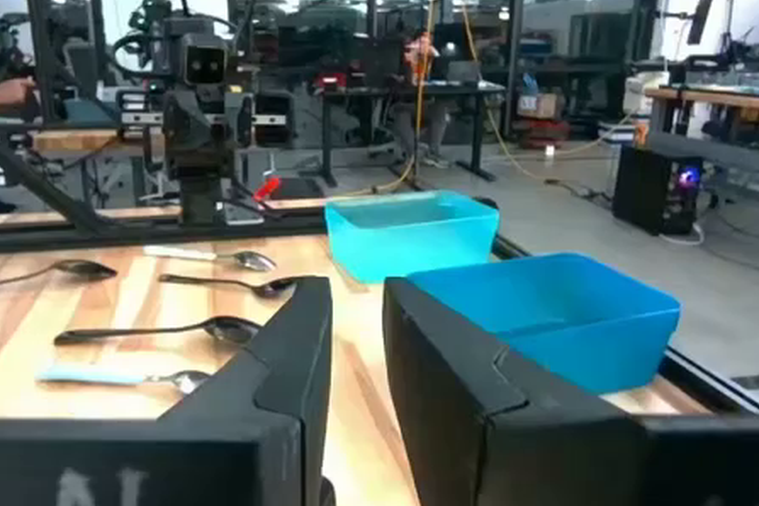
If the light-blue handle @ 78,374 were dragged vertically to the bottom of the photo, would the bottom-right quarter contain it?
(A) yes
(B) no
B

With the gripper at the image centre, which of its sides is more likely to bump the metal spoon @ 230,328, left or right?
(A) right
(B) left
B

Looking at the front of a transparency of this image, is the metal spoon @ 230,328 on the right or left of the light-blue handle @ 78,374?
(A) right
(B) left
A

